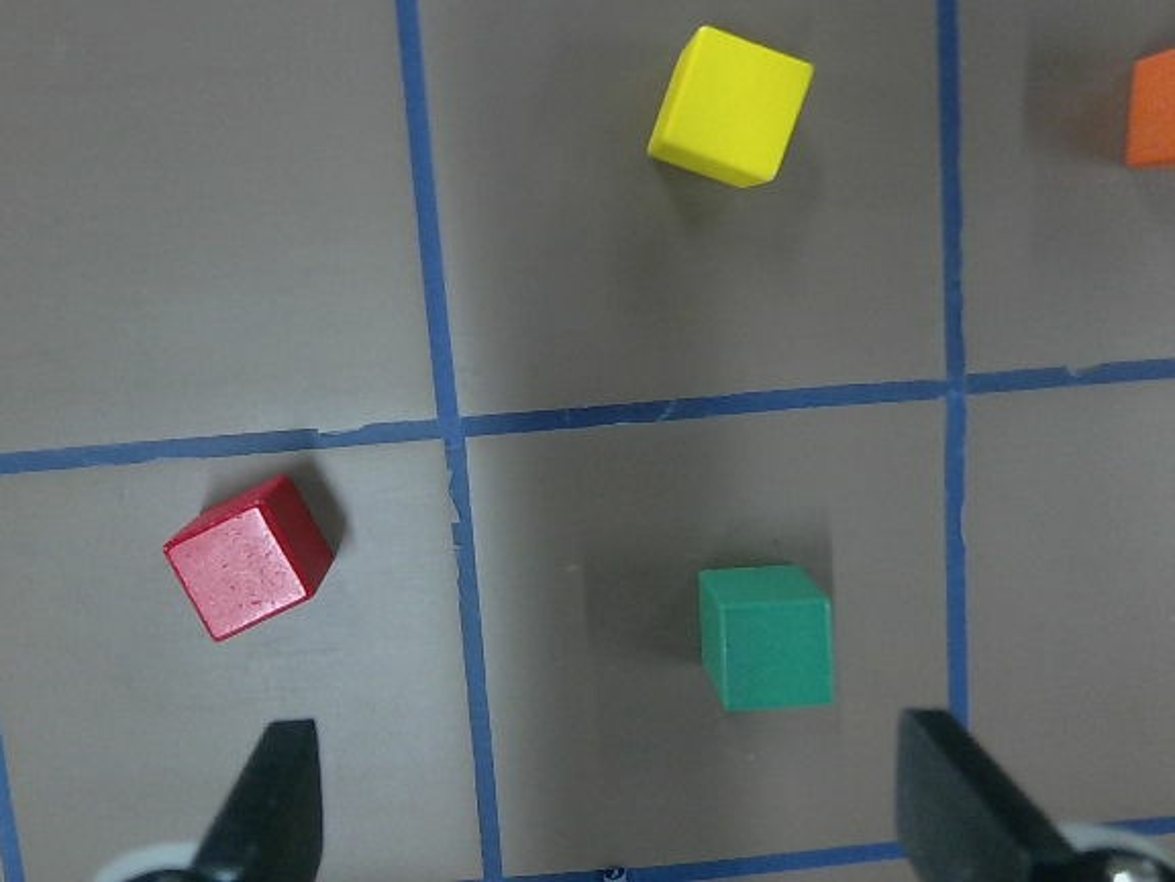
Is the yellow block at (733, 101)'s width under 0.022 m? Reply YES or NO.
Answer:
NO
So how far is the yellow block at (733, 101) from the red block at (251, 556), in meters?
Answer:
roughly 0.256 m
